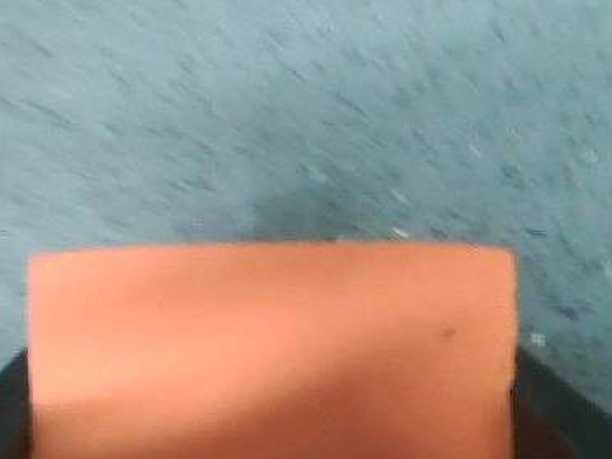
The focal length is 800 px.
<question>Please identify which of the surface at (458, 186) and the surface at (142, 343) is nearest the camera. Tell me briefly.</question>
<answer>The surface at (142, 343) is nearer.</answer>
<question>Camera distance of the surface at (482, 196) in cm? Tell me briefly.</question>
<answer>Approximately 22.5 cm.</answer>
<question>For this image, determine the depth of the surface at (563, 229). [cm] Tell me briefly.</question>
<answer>About 22.4 cm.</answer>
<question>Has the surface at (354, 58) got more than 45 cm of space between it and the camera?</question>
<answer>no</answer>
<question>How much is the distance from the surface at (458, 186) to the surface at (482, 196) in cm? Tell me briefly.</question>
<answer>About 0.7 cm, straight-line.</answer>
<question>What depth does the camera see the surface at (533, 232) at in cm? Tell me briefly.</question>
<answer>Its depth is about 22.3 cm.</answer>
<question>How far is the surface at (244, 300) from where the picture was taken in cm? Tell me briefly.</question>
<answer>About 9.6 cm.</answer>
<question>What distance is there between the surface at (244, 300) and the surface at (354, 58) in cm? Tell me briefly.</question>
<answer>They're about 14.9 cm apart.</answer>
